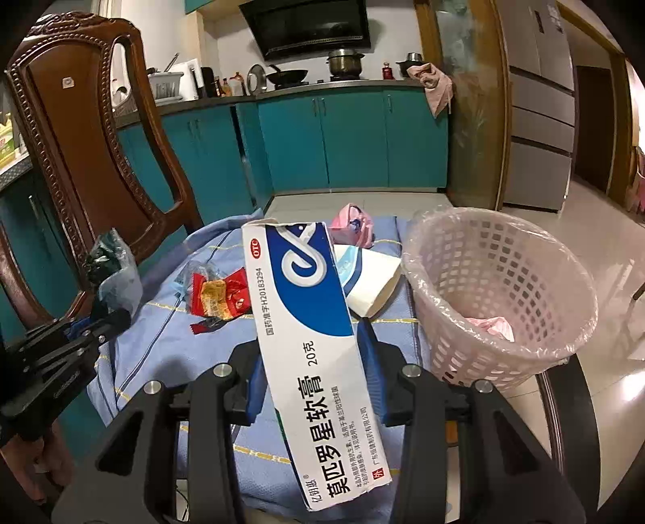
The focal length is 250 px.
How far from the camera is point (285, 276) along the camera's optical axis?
0.100 m

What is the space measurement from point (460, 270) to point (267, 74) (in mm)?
2130

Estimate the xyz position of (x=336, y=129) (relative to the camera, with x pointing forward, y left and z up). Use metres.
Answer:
(1.437, -0.108, 0.846)

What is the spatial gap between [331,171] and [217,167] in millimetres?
814

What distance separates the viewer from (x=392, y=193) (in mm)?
1628

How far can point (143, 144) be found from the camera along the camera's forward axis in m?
0.597

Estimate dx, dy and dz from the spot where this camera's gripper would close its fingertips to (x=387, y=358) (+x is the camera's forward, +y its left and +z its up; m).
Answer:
(-0.045, -0.024, 0.001)

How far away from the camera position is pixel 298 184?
1721 millimetres

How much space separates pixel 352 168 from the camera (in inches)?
62.21

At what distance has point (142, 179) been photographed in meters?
0.623

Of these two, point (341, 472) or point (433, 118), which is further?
point (433, 118)

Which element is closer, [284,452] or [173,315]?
[284,452]

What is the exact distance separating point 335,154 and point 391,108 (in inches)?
19.51

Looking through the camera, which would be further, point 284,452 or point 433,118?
point 433,118

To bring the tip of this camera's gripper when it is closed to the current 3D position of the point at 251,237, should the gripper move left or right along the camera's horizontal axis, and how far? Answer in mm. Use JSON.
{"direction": "left", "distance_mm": 30}

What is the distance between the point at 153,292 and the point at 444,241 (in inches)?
18.64

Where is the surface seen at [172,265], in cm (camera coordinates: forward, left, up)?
(41.0, 27.5, -0.6)

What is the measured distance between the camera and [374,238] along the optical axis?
0.383 meters

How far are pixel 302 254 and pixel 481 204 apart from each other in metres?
1.219

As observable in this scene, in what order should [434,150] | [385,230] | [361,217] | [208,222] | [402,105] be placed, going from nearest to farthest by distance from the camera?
1. [361,217]
2. [385,230]
3. [208,222]
4. [402,105]
5. [434,150]

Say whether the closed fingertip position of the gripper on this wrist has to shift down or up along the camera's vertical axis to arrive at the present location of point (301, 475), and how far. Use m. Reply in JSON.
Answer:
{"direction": "down", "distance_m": 0.043}

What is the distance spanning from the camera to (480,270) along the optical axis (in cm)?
37.0

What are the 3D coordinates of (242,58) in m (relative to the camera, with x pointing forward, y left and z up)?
(1.528, 0.657, 1.748)

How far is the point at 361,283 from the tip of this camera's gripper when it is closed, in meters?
0.140

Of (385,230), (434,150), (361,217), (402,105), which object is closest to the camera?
(361,217)

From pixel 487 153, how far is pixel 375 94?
79.2 cm

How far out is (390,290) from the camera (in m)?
0.265
